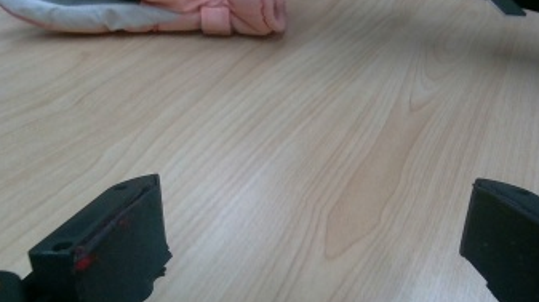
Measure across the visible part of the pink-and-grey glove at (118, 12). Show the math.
Actual span ≈ 19.5 cm
Endpoints: (10, 12), (285, 12)
Apparent span = 285 - 10 = 275 px
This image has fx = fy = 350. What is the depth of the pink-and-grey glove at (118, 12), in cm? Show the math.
Distance from the camera = focal length · actual span / apparent span = 350 · 19.5 / 275 = 24.8 cm
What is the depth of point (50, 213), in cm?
15.9
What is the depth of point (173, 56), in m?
0.26
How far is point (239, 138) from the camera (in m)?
0.20
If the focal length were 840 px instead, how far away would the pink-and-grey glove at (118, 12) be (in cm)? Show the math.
Distance from the camera = focal length · actual span / apparent span = 840 · 19.5 / 275 = 59.6 cm
